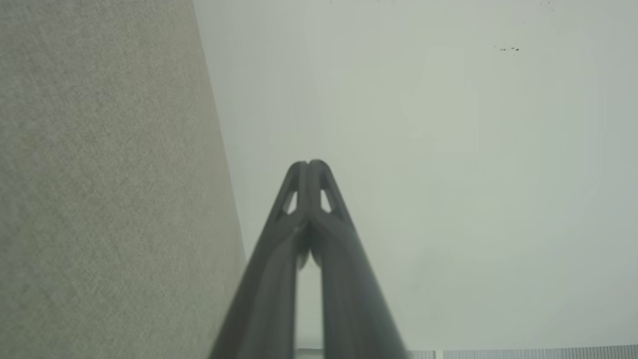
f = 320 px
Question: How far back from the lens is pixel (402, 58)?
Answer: Looking through the camera, pixel (402, 58) is about 585 millimeters away.

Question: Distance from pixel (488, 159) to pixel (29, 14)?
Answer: The vector from pixel (29, 14) to pixel (488, 159) has a length of 785 millimeters.

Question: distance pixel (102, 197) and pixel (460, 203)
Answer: The Euclidean distance from pixel (102, 197) to pixel (460, 203) measures 781 millimeters.

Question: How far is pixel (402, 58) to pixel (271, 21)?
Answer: The Euclidean distance from pixel (402, 58) to pixel (271, 21) measures 249 millimeters.

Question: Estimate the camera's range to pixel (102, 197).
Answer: Along the camera's viewing axis, pixel (102, 197) is 201 millimeters out.

